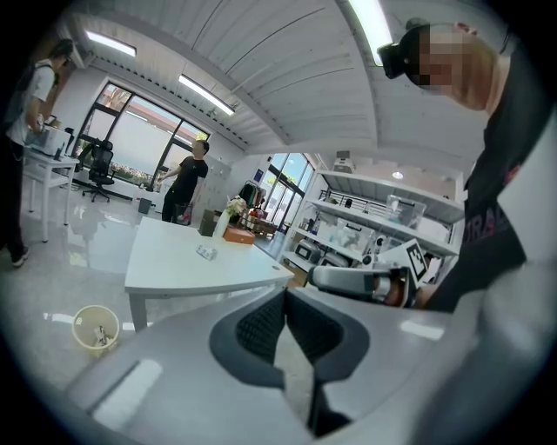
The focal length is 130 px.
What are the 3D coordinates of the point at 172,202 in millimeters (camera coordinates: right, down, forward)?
(-1523, -287, 1513)

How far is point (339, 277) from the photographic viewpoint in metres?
0.14

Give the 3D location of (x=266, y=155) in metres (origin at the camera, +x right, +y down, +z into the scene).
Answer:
(-0.579, -2.545, 4.604)

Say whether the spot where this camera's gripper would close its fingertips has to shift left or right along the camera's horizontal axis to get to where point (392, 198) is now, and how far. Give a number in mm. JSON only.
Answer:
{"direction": "right", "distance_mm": 1112}

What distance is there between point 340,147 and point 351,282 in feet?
8.46

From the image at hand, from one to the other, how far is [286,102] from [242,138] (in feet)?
7.70

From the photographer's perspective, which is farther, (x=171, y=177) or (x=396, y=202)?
(x=171, y=177)

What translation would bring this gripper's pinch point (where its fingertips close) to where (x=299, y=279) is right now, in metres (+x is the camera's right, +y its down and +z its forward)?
(0.215, 0.666, 1.466)

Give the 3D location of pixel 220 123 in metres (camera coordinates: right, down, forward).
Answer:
(-1.746, -2.813, 3.014)

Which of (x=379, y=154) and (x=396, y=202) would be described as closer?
(x=396, y=202)

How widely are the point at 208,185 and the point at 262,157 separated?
2308mm

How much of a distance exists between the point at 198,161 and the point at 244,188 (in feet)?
8.86

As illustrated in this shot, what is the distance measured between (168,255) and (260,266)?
1.501ft

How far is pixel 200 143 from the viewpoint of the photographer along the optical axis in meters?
1.46

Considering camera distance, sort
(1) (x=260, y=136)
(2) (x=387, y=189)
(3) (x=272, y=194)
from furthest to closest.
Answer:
(3) (x=272, y=194)
(1) (x=260, y=136)
(2) (x=387, y=189)

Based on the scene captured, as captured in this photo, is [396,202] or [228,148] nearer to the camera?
[396,202]

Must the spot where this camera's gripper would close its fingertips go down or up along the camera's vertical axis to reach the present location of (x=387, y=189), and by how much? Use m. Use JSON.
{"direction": "up", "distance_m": 0.423}

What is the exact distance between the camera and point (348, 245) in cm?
129.9

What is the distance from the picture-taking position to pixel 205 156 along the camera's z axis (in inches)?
112.03

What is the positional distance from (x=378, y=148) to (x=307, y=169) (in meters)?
4.67

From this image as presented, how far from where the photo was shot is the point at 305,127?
2.22 metres

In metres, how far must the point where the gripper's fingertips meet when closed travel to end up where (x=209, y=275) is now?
0.44

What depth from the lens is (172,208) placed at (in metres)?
1.54

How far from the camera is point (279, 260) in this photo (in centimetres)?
169.8

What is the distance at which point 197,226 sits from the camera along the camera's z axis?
10.026 ft

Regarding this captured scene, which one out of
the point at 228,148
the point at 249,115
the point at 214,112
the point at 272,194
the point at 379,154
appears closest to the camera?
the point at 379,154

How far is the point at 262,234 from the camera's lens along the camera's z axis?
413.2 cm
